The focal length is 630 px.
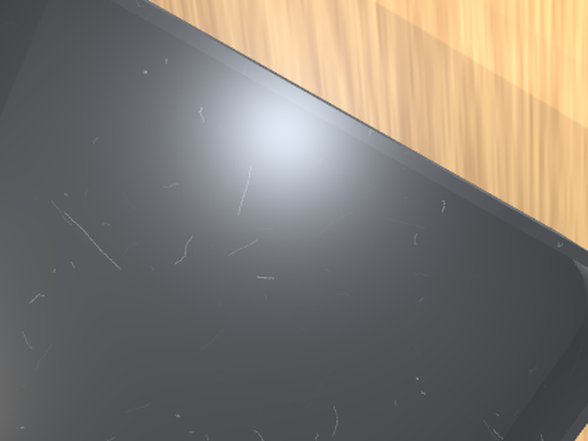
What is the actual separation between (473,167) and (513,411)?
0.282 feet

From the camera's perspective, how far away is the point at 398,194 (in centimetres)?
19.8

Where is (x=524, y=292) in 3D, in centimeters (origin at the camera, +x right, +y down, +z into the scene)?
(7.6, 2.4, 20.4)

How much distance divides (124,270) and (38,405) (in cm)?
5.9

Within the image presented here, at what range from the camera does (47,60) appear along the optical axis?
19.2cm

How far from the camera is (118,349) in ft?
0.695

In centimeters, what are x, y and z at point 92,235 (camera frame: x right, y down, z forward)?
(-6.4, 0.5, 20.3)

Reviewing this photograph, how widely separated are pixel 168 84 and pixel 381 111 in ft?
0.212

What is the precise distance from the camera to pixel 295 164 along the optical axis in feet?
0.645

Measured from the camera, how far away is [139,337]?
21.1 centimetres

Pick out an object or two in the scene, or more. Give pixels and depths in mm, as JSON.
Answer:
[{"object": "tray", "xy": [156, 305], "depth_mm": 208}]

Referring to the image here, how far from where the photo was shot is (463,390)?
21.3cm

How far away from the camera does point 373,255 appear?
203 mm

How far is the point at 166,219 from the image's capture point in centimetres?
20.1
